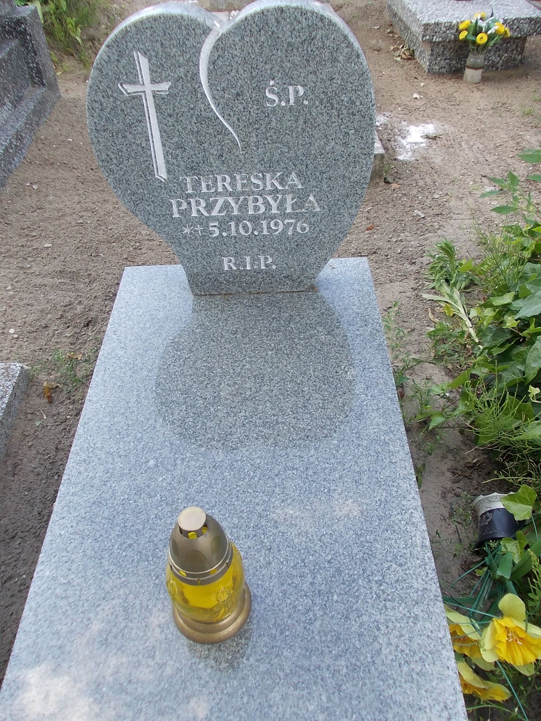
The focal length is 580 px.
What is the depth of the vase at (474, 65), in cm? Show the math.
Opposite edges: (476, 51), (470, 83)
Physical size ~ 15.1 cm
Apparent size = sqrt((476 - 470)**2 + (83 - 51)**2) = 33 px
Distance = focal length * physical size / apparent size = 580 * 15.1 / 33 = 265.4 cm
